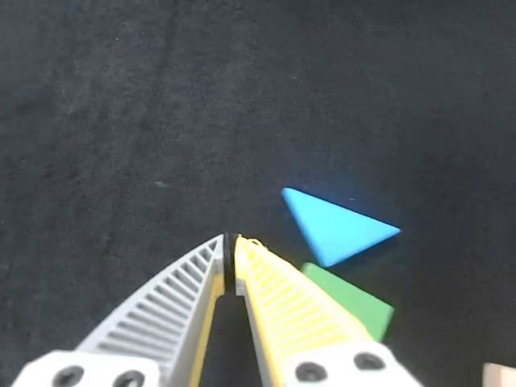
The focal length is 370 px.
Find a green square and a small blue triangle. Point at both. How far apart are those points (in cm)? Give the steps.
Green square: pixel (372, 310), depth ≈ 13.6 cm
Small blue triangle: pixel (337, 233), depth ≈ 13.8 cm
Gap across the image ≈ 3.1 cm
Depth gap = 13.8 - 13.6 = 0.2 cm
Distance = √(gap across the image² + depth gap²) = √(3.1² + 0.2²) = 3.1 cm
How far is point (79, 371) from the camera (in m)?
0.070
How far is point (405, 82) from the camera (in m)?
0.165
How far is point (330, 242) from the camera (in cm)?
13.7
